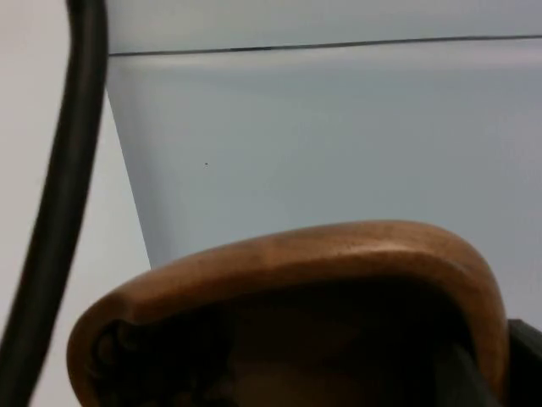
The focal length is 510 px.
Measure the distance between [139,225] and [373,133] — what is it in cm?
28.3

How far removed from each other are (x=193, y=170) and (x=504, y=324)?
465 mm

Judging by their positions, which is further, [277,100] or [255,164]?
[255,164]

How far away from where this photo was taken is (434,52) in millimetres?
410

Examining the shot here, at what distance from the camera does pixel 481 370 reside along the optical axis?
0.323 ft

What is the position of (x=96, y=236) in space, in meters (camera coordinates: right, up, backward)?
(-0.172, -0.018, -0.512)

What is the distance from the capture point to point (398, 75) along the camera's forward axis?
1.401 ft

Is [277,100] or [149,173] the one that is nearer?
[277,100]

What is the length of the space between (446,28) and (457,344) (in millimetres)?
356

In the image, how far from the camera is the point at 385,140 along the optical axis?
455 mm

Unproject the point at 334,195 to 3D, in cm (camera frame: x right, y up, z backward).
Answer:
(6.3, 2.2, -49.7)

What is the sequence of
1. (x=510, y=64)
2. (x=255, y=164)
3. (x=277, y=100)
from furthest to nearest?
(x=255, y=164) → (x=277, y=100) → (x=510, y=64)

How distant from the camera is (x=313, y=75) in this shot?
1.475ft

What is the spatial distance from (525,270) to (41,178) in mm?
433

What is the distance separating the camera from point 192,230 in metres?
0.59

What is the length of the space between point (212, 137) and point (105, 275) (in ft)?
0.58

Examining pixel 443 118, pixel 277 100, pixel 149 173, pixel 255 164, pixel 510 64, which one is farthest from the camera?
pixel 149 173

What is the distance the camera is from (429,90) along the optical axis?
1.390ft

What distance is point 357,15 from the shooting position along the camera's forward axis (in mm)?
413

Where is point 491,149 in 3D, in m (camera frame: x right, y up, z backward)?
(0.183, 0.057, -0.430)

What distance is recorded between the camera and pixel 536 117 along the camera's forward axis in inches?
16.06

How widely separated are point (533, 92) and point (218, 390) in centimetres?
37.3
